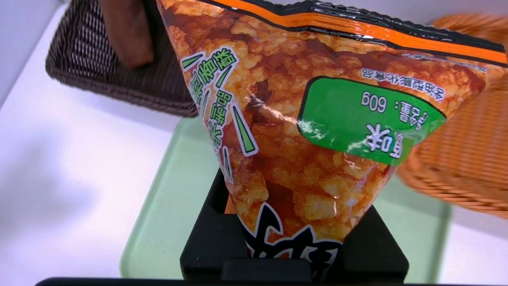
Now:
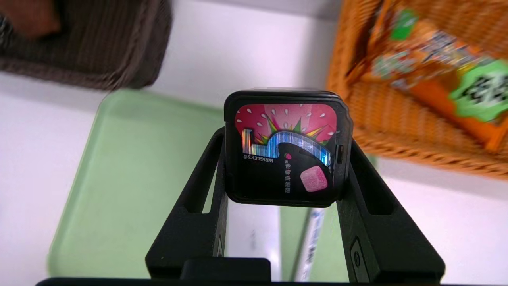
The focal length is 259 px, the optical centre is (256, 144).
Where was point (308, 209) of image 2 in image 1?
hidden
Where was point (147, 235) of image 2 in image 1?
hidden
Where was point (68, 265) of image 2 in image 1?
[136, 267]
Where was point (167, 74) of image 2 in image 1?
hidden
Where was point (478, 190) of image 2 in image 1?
out of view
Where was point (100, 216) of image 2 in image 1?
[166, 227]
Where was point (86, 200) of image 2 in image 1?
[157, 211]
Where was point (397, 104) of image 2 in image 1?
[480, 146]
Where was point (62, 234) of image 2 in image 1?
[134, 239]
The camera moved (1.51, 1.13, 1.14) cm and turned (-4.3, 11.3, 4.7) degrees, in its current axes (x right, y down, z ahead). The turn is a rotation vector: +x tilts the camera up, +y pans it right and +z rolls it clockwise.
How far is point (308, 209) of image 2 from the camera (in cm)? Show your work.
In image 1: hidden, so can't triangulate
Estimated depth ≈ 32.4 cm
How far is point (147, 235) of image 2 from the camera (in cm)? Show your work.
In image 1: hidden, so can't triangulate
Estimated depth ≈ 33.2 cm
